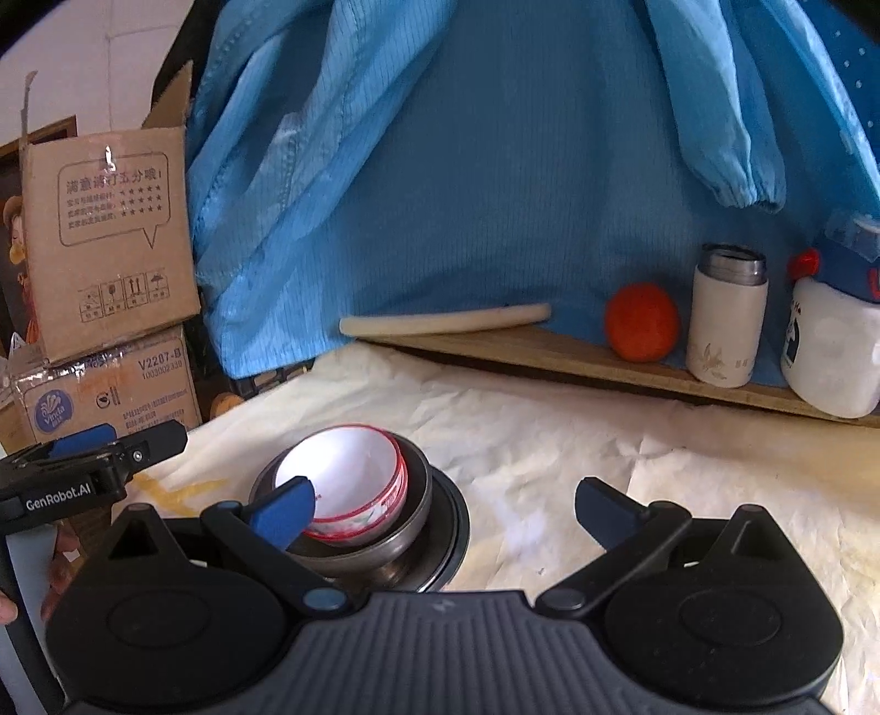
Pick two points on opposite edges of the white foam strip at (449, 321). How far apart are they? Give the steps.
Physical size ≈ 24.1 cm
Edge pixels: (339, 329), (550, 314)
Size in pixels = √((550 − 339)² + (329 − 314)²) = 212 px
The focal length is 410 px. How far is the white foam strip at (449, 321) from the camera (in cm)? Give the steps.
Depth = focal length × physical size / size in pixels = 410 × 24.1 / 212 = 46.6 cm
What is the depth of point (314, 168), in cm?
30.1
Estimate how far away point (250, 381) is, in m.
0.46
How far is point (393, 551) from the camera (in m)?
0.22
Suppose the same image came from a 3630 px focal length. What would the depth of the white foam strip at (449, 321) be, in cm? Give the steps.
Depth = focal length × physical size / size in pixels = 3630 × 24.1 / 212 = 412.7 cm
